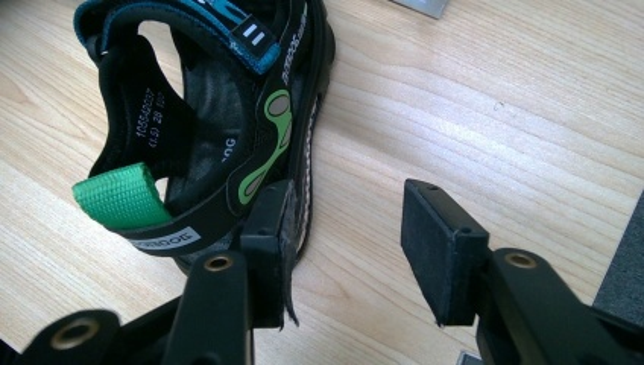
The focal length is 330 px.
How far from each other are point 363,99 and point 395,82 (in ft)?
0.066

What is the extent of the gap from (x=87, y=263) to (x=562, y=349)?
22.1cm

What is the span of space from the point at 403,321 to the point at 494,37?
0.532ft

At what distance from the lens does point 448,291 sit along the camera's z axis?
0.242 feet

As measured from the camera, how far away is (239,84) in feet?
0.384

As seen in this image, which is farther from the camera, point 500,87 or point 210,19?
point 500,87

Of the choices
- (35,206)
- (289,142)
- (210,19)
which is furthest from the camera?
(35,206)

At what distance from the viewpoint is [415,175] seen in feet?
0.576

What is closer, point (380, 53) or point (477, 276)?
point (477, 276)

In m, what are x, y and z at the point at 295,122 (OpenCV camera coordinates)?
(-0.012, -0.028, 0.157)

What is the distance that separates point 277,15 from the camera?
0.142m

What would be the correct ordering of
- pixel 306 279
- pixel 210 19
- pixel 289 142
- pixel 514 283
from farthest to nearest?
1. pixel 306 279
2. pixel 289 142
3. pixel 210 19
4. pixel 514 283

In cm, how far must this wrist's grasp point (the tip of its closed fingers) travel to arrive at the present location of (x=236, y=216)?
4.0

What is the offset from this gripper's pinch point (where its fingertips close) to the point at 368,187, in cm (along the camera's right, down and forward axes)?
(1.6, -0.4, 6.5)

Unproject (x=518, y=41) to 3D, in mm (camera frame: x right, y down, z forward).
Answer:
(109, -78, 182)

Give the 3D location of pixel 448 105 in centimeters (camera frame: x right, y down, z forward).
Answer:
(7.0, -4.2, 18.0)

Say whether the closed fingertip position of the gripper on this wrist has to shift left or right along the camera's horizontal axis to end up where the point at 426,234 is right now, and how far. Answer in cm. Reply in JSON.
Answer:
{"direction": "right", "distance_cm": 1.8}

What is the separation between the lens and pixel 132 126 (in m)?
0.132

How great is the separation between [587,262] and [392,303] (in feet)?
0.314

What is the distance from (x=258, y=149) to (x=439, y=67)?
120 millimetres

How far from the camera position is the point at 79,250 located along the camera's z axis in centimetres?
19.0

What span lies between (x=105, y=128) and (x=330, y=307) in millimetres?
172

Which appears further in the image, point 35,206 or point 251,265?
point 35,206

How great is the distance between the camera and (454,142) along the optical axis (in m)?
0.176

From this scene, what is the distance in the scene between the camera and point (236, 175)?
0.369ft

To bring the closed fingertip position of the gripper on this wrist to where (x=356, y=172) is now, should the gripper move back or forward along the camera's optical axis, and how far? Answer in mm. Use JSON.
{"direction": "forward", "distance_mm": 67}

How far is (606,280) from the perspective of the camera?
169 millimetres
